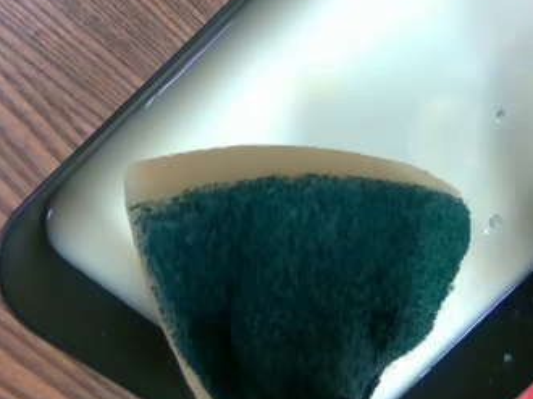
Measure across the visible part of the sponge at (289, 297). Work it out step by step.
True span: about 5.4 cm
Edge pixels: (164, 322), (459, 264)
Span in pixels = sqrt((459 - 164)^2 + (322 - 264)^2) = 301 px
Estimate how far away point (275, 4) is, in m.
0.164
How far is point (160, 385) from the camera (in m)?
0.171
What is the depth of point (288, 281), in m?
0.083
